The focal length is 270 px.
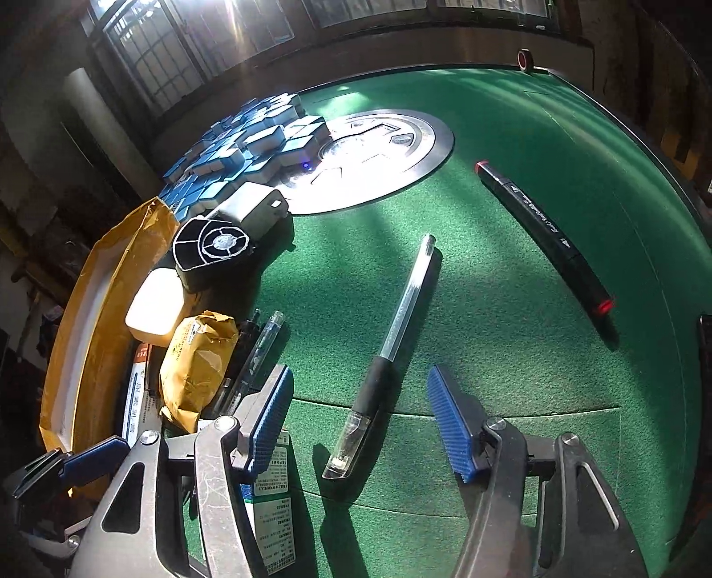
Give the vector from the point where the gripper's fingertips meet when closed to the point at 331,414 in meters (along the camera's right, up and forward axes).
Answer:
(-0.015, -0.022, 0.002)

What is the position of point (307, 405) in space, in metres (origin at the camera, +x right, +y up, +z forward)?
(-0.027, -0.056, 0.137)

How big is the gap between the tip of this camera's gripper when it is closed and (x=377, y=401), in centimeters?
1.5

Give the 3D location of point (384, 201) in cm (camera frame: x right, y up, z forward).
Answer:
(2.1, 7.9, 20.6)

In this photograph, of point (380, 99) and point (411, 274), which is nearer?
point (411, 274)

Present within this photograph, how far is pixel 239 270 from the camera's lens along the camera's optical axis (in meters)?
0.195

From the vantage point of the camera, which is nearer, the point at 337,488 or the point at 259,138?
the point at 337,488

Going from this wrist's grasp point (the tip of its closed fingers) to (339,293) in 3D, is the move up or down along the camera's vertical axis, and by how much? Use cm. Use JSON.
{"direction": "up", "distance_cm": 4.1}

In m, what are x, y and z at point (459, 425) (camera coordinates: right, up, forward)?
(0.033, -0.040, 0.077)

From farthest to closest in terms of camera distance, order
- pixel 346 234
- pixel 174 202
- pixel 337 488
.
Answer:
1. pixel 174 202
2. pixel 346 234
3. pixel 337 488

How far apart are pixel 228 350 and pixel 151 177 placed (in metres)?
1.966

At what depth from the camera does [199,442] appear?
0.064 metres

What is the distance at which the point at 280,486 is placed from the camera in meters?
0.105

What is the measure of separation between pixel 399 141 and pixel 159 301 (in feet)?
0.892

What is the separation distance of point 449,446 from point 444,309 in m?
0.079

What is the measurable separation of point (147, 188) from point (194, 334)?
189.8cm

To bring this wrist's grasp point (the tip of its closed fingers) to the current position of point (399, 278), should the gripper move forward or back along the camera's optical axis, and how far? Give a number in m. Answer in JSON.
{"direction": "forward", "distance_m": 0.034}

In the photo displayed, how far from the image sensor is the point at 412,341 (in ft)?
0.461

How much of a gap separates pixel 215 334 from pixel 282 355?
0.138ft

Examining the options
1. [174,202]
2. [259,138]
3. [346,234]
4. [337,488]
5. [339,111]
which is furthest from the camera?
[339,111]

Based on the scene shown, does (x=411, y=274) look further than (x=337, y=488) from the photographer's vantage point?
Yes

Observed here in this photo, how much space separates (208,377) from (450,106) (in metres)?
0.403

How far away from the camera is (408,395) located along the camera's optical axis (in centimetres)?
12.6

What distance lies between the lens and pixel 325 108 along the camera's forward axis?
396 millimetres

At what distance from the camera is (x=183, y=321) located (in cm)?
15.6

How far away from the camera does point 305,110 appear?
0.430 meters

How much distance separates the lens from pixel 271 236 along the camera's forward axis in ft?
0.732
